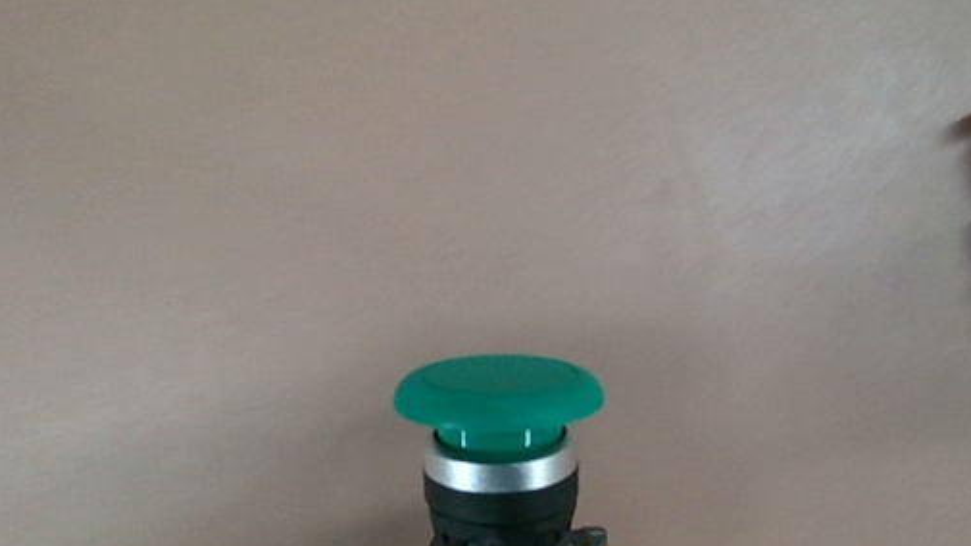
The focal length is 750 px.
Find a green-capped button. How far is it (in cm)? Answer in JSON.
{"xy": [498, 406], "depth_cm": 13.4}
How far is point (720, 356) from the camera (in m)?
0.296
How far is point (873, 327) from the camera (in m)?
0.290
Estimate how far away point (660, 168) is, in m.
0.290
